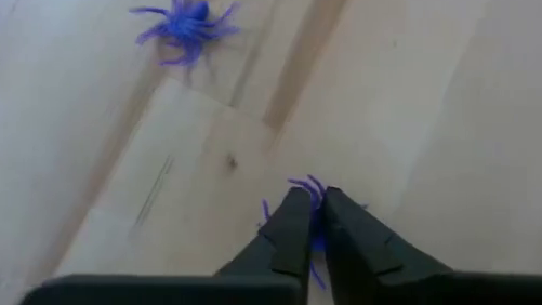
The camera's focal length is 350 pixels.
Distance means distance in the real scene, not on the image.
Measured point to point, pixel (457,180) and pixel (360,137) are 1in apart.
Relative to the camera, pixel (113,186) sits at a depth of 4in.
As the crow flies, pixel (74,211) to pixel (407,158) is 4in.
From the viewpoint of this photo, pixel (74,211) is 4in away.
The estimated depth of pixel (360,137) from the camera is 4in.
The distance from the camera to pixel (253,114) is 4in.
